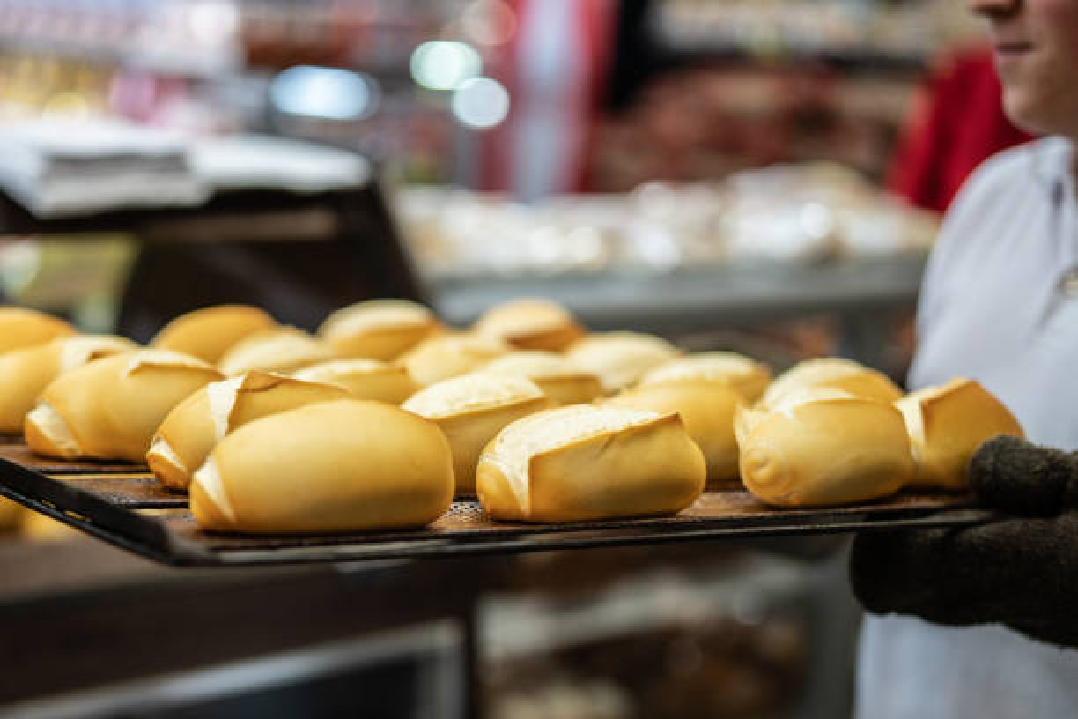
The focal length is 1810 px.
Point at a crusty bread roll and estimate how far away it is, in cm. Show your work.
Pixel: (326, 473)
Edges: (191, 485), (451, 459)
Size in pixels = sqrt((451 - 191)^2 + (485 - 459)^2) = 261 px
Physical size: about 12.2 cm
Distance = focal length * physical size / size in pixels = 1810 * 12.2 / 261 = 84.6 cm
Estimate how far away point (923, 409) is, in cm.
97.3
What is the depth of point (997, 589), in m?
0.959
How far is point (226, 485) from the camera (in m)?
0.824
